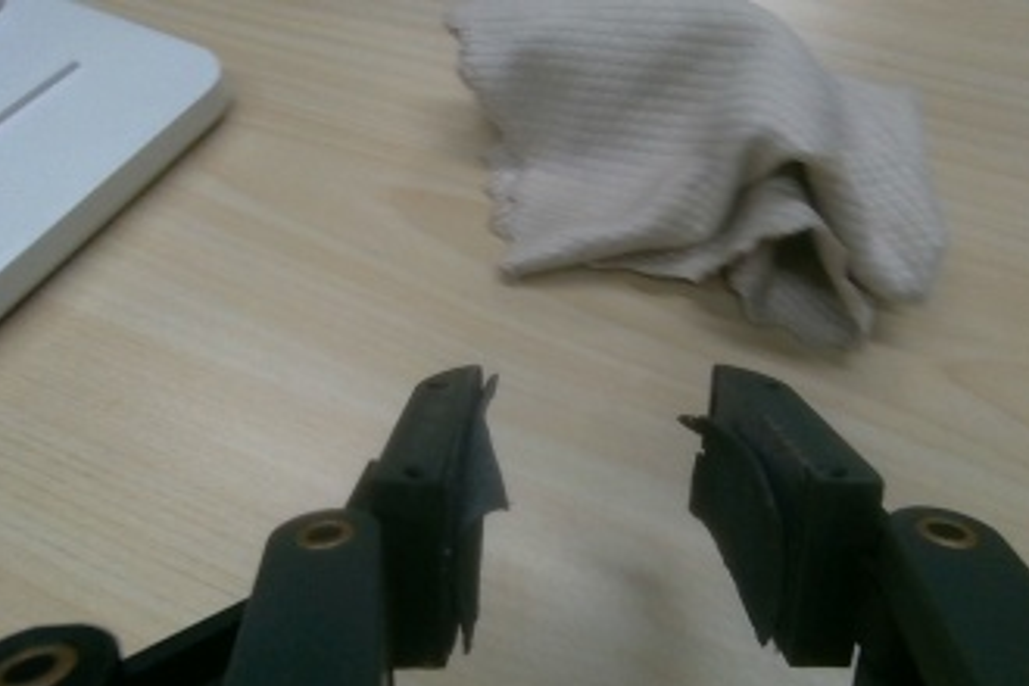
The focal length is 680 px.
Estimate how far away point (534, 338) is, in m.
0.160
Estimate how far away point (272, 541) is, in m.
0.066
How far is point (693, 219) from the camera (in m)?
0.157
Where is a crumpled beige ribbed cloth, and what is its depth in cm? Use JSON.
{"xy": [718, 154], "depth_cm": 15.1}
